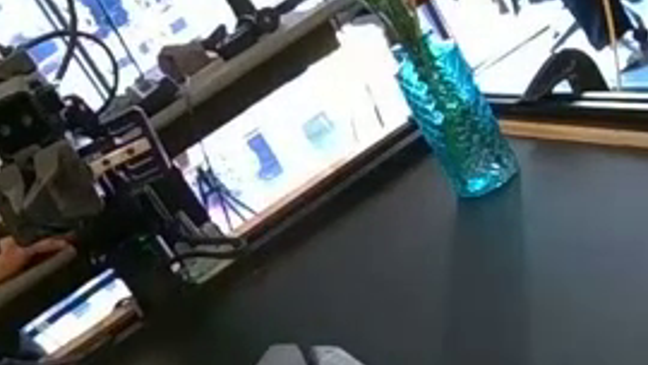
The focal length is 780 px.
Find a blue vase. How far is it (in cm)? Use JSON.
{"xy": [452, 111], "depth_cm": 60.0}
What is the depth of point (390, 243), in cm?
64.5
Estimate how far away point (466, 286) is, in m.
0.510
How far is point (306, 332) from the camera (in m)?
0.583
